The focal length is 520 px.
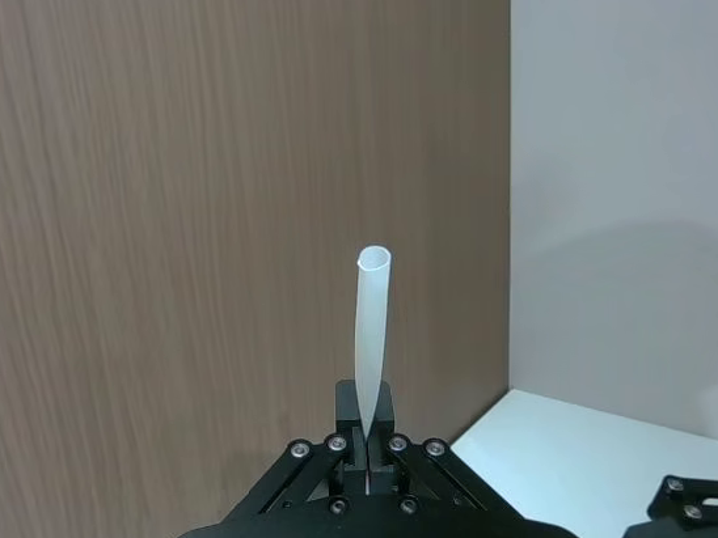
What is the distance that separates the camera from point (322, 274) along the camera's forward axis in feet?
1.428

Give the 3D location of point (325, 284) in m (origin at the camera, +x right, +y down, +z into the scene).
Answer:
(-0.029, 0.014, 0.440)

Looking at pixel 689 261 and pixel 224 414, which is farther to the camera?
pixel 689 261

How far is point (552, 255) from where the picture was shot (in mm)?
702

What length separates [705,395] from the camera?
640mm

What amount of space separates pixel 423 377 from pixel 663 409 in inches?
13.32

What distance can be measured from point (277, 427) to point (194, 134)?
235 mm

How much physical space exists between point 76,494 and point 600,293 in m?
0.627

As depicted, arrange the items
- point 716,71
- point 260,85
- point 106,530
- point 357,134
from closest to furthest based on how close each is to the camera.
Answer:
1. point 106,530
2. point 260,85
3. point 357,134
4. point 716,71

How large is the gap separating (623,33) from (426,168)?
0.262 metres

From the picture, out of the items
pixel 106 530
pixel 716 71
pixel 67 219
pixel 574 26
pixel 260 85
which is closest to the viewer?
pixel 67 219

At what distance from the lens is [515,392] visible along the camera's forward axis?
81.1cm

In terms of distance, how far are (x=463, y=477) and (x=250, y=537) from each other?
63 mm

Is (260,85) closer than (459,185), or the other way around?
(260,85)

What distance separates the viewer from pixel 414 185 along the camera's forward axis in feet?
1.742

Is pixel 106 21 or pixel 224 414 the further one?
pixel 224 414

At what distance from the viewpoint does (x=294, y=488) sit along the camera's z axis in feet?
0.469

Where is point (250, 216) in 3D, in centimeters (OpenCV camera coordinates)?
(-7.7, -3.7, 36.8)

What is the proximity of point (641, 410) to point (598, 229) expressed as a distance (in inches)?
10.05

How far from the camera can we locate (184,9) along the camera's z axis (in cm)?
31.0

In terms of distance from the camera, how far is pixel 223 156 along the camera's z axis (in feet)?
1.125

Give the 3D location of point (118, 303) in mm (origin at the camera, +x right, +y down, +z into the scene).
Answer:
(-141, 20, 298)

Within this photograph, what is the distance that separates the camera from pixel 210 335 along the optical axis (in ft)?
1.153
